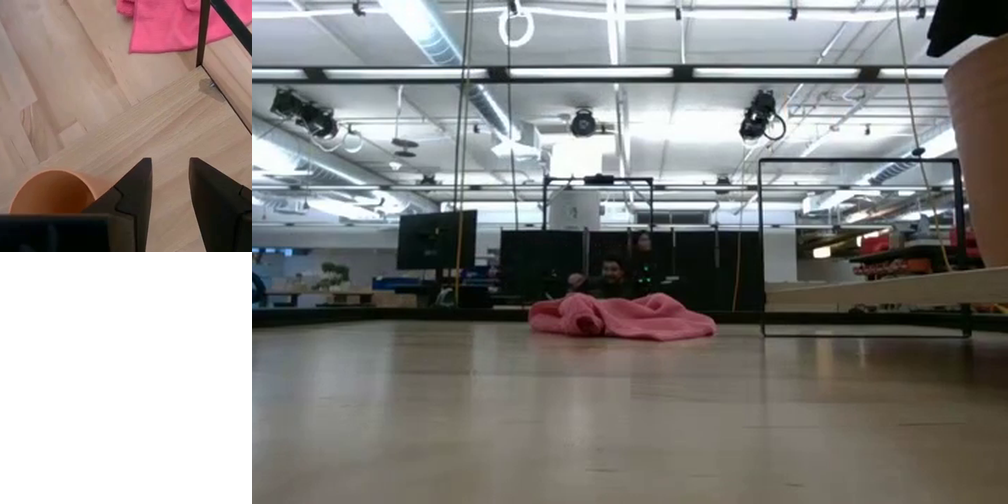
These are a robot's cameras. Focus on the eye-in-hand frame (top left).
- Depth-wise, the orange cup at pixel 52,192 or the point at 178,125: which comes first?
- The orange cup at pixel 52,192.
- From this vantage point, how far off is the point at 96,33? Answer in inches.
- Approximately 17.0 inches.
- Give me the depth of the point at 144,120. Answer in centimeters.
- Approximately 32.2 centimeters.
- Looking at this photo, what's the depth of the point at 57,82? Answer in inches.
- Approximately 16.9 inches.
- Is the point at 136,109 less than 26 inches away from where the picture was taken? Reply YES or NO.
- YES.
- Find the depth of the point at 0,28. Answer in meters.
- Approximately 0.492 meters.
